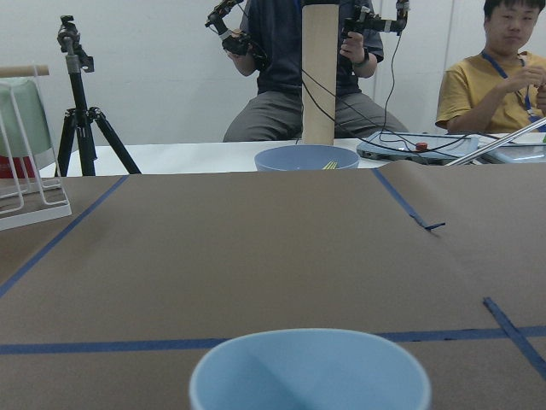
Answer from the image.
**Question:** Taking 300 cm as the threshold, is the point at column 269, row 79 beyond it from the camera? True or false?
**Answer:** false

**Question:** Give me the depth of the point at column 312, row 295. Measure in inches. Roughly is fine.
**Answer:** 13 in

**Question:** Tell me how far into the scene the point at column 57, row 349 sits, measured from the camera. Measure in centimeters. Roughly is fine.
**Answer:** 27 cm

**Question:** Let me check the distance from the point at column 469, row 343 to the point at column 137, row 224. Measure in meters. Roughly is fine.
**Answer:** 0.36 m

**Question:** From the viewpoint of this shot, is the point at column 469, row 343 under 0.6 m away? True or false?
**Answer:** true

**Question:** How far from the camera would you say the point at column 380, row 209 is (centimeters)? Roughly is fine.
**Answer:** 49 cm

